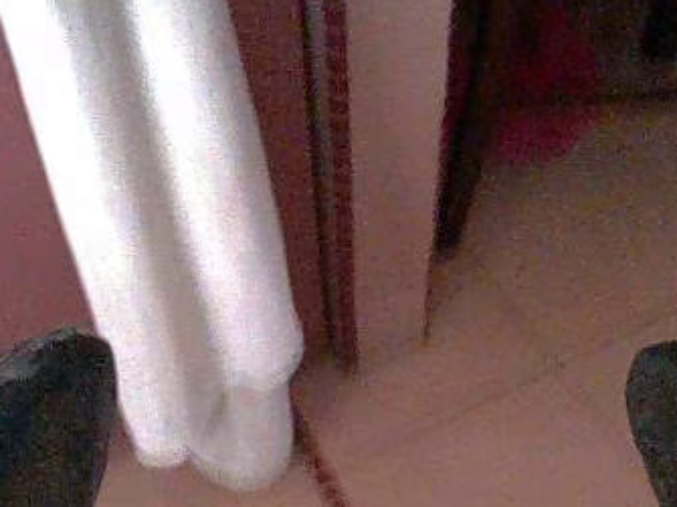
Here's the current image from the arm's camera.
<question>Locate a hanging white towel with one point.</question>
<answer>x=132, y=140</answer>
